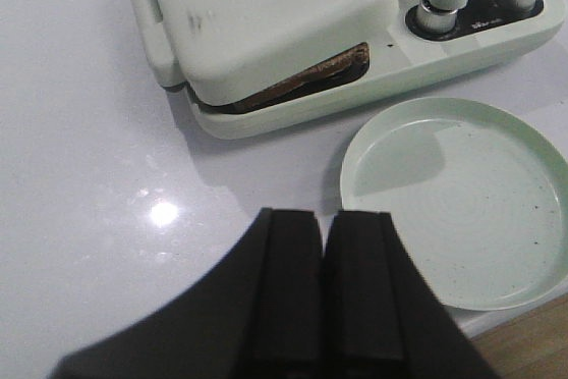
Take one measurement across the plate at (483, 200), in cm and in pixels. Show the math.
True size ≈ 18.2 cm
Opposite edges: (381, 112), (558, 282)
Size in pixels = √((558 − 381)² + (282 − 112)²) = 245 px
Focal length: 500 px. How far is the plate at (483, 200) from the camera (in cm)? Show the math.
Depth = focal length × true size / size in pixels = 500 × 18.2 / 245 = 37.1 cm
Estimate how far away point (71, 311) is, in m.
0.34
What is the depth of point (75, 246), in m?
0.37
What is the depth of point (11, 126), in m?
0.43
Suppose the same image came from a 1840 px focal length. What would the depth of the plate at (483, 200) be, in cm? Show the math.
Depth = focal length × true size / size in pixels = 1840 × 18.2 / 245 = 136.7 cm
